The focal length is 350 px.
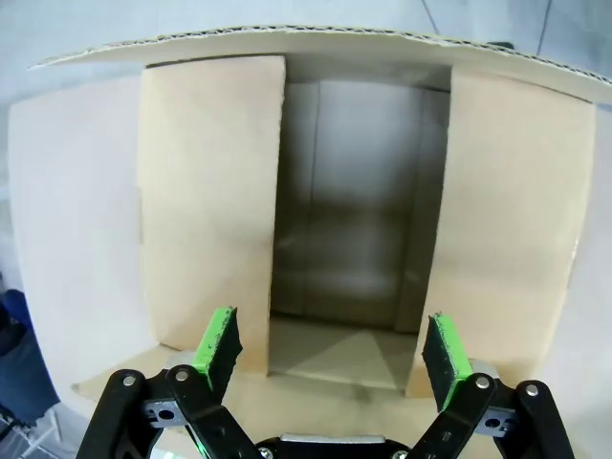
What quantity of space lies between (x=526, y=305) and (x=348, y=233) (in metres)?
0.182

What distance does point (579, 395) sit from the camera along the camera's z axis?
0.335 metres

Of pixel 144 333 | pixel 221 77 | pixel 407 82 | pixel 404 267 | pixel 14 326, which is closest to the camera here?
pixel 221 77

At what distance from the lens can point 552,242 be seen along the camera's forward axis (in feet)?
0.666

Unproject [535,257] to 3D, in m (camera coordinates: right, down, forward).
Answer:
(0.163, 0.016, 0.209)

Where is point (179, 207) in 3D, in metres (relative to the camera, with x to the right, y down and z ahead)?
(-0.098, -0.021, 0.255)

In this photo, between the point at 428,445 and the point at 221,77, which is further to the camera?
the point at 221,77

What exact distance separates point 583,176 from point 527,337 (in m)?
0.130

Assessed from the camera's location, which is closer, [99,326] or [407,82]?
[407,82]

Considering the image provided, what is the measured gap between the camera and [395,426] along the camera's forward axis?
0.206 meters

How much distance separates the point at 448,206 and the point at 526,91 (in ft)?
0.317

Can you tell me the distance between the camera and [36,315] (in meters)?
0.484

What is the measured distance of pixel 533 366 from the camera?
0.230 m

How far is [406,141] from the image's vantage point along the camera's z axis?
0.310m

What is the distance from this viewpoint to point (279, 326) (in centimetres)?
35.4

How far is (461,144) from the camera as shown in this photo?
204 mm

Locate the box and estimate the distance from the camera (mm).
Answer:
(350, 240), 345 mm

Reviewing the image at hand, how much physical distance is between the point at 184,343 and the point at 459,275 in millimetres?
236
